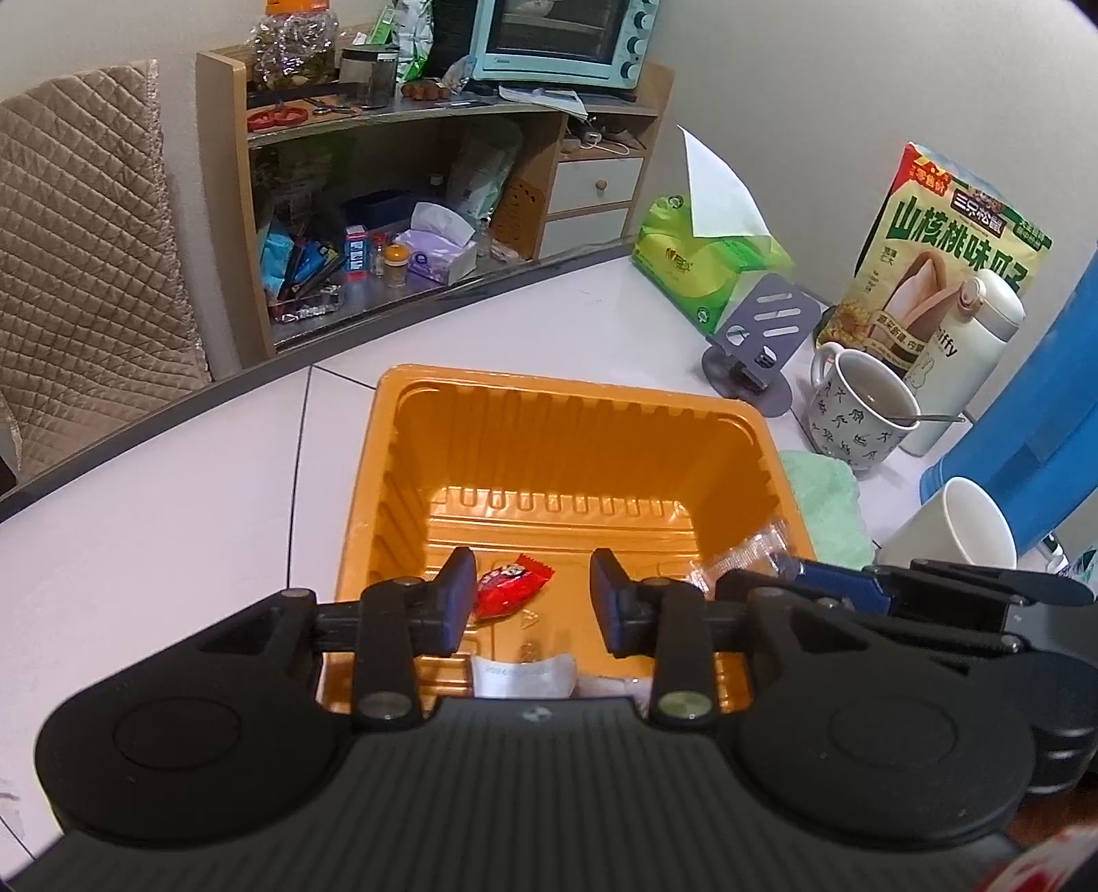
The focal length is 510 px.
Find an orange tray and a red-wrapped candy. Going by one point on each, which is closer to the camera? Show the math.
Orange tray: pixel (501, 466), depth ≈ 28.2 cm
Red-wrapped candy: pixel (505, 587), depth ≈ 23.3 cm
Compare the depths: 23.3 < 28.2
Closer: red-wrapped candy
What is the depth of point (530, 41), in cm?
74.7
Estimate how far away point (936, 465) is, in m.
0.36
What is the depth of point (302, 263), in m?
0.76
